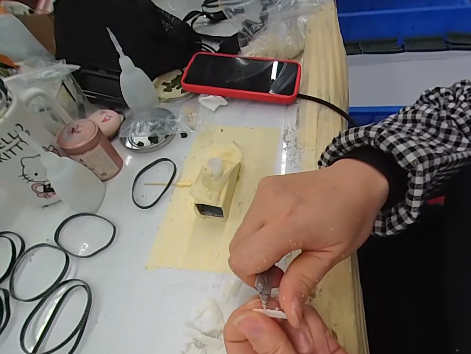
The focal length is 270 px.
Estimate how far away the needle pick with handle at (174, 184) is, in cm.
31.8
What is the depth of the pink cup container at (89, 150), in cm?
31.6
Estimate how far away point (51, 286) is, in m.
0.265
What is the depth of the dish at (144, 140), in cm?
36.5
